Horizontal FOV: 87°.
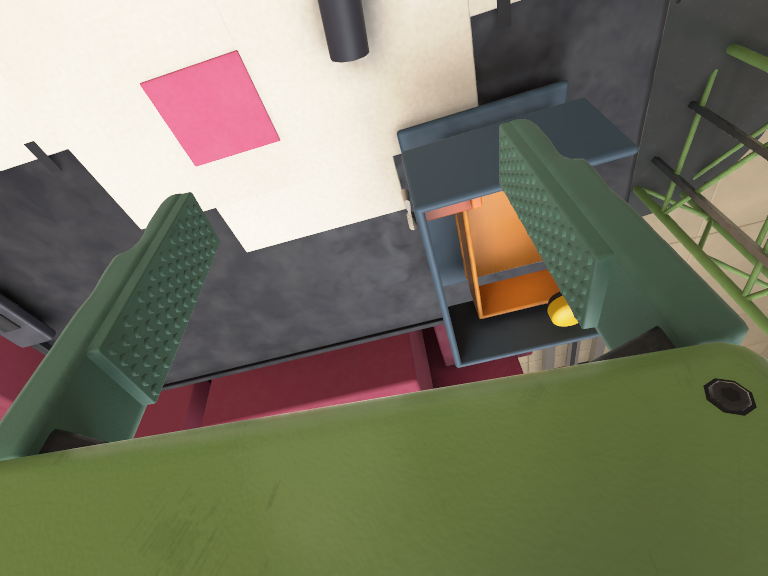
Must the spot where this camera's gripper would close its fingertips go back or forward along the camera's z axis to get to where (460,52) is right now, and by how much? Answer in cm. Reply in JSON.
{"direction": "forward", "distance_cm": 24.4}

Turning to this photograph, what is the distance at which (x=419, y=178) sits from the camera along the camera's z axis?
0.362 metres

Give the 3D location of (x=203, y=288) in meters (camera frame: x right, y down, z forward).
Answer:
(-0.259, 0.001, 0.582)

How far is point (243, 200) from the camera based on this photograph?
0.480 meters

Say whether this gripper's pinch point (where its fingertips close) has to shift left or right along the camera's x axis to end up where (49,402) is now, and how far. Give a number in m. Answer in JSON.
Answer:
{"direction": "left", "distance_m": 0.052}

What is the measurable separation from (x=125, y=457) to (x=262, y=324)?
0.623 m

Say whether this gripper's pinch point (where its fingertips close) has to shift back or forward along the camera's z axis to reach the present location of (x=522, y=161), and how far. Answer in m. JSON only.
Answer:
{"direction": "back", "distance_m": 0.029}

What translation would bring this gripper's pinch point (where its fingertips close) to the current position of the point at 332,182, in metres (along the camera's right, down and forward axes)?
(-0.048, -0.088, 0.332)

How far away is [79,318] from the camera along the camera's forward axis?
9.6 cm

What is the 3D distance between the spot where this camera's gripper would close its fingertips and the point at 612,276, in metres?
0.090

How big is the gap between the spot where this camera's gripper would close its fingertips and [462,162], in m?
0.246

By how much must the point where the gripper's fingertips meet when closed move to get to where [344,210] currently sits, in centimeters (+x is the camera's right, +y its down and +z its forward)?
(-3.7, -6.1, 36.2)

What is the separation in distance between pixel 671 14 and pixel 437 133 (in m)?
0.585

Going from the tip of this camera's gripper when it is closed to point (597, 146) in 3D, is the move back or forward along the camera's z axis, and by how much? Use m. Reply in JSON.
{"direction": "forward", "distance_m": 0.183}

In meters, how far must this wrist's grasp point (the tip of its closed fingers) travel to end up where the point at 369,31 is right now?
0.298

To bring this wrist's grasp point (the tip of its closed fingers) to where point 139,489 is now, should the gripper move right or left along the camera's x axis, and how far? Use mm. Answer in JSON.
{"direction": "left", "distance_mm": 16}

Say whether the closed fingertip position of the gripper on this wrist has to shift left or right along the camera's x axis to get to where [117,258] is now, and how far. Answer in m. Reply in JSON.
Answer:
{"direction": "left", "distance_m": 0.062}

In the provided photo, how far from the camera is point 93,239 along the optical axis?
505 mm

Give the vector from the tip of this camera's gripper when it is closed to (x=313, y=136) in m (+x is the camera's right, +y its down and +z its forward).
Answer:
(-0.063, -0.126, 0.290)

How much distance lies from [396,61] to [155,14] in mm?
210
